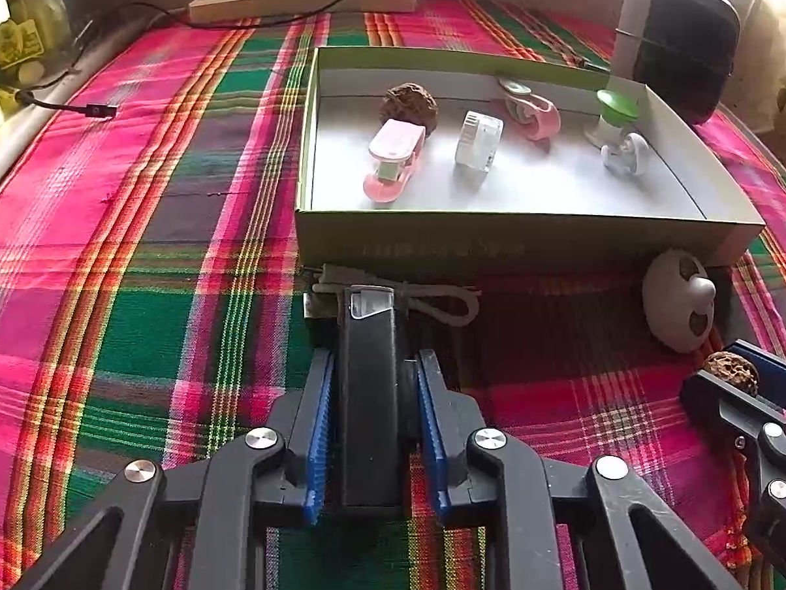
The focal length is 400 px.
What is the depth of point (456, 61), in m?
0.225
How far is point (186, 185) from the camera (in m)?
0.186
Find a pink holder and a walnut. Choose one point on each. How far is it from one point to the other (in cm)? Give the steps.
Pink holder: at (397, 147), depth ≈ 16.4 cm
Walnut: at (407, 103), depth ≈ 19.2 cm
Gap in the image plane ≈ 3.3 cm
Depth gap = 19.2 − 16.4 = 2.8 cm
Distance = √(gap in the image plane² + depth gap²) = √(3.3² + 2.8²) = 4.3 cm
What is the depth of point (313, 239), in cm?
13.0
